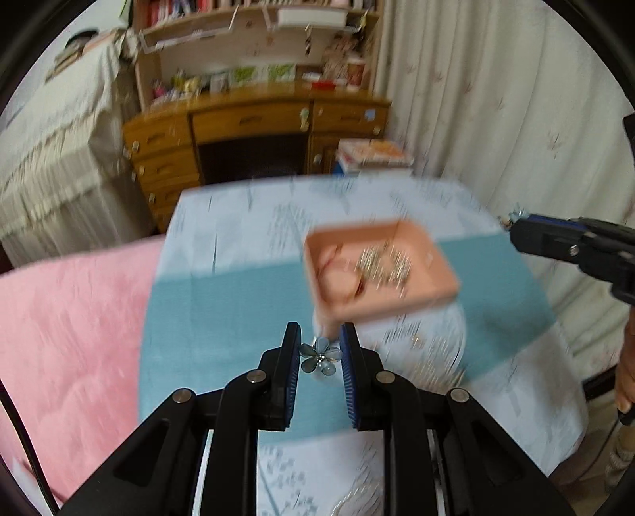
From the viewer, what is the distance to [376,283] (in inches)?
12.53

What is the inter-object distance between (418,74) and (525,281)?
0.844 m

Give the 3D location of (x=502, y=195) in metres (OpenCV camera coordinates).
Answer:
(0.462, -0.184, 0.455)

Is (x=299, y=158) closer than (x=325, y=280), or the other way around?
(x=325, y=280)

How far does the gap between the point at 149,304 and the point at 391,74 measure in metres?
1.207

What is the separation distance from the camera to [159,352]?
240 mm

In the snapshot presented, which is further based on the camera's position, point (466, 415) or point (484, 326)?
point (484, 326)

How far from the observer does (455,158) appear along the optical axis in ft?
1.990

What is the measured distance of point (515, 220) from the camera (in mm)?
102

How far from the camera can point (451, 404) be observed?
0.061 meters

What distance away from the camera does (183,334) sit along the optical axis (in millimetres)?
259

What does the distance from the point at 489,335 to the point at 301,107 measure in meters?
0.976

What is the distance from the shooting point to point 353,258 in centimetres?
34.4

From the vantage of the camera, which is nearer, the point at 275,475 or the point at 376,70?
the point at 275,475

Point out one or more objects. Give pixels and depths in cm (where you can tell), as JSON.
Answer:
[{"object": "wooden desk", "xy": [252, 131], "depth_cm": 86.7}, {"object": "patterned tablecloth", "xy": [222, 317], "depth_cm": 27.7}, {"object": "peach jewelry box", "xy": [397, 299], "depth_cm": 25.0}, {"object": "pale blue flower earring", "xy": [321, 359]}, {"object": "pink bed", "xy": [72, 326]}]

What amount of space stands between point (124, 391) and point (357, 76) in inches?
55.22

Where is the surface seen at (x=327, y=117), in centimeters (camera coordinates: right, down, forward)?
(4.7, -63.2, 87.2)

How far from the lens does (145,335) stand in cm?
25.1
